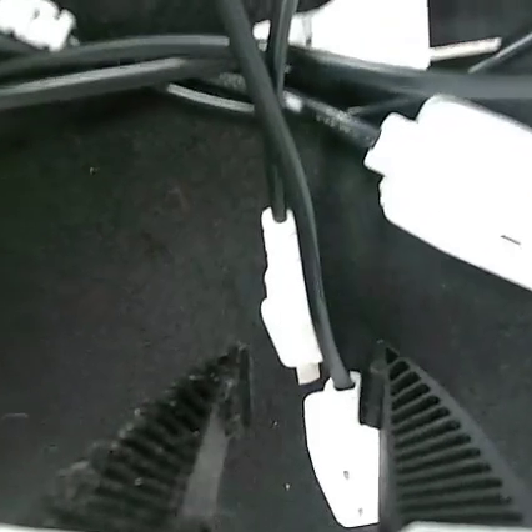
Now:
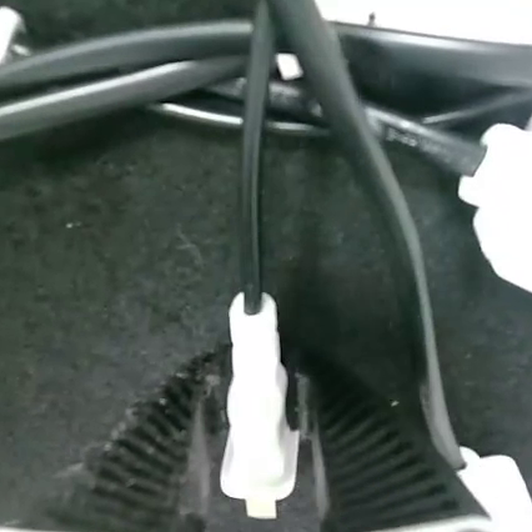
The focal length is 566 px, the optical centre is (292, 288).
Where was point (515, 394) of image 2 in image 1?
[414, 324]
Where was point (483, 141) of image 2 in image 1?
[381, 127]
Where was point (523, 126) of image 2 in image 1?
[414, 118]
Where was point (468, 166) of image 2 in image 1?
[369, 142]
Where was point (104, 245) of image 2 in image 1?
[114, 188]
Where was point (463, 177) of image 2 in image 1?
[369, 151]
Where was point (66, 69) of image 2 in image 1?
[101, 56]
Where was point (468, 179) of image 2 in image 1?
[371, 152]
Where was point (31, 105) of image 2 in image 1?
[76, 79]
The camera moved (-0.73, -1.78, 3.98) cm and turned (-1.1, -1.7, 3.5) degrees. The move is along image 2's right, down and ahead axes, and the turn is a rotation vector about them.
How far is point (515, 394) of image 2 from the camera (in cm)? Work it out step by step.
Same point in image 1: (414, 324)
Lens distortion: small
Without the rotation = (414, 324) rotated by (1.1, 1.7, -3.5) degrees = (433, 305)
Shift in y = 305 - 394 = -89 px
Pixels from centre = 305 - 288 = 17 px
Depth = (focal length × move down - pixels from centre × move ahead) / shift = (566 × (-1.78) - 17 × 3.98) / (-89) = (-1007.48 - 67.66) / (-89) = -1075.14 / (-89) = 12.1 cm
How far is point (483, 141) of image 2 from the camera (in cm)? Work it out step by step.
Same point in image 1: (381, 127)
Lens distortion: small
Without the rotation = (381, 127) rotated by (1.1, 1.7, -3.5) degrees = (388, 109)
Shift in x = 388 - 483 = -95 px
Pixels from centre = 388 - 292 = 96 px
Depth = (focal length × move right - pixels from centre × move ahead) / shift = (566 × (-0.73) - 96 × 3.98) / (-95) = (-413.18 - 382.08) / (-95) = -795.26 / (-95) = 8.4 cm
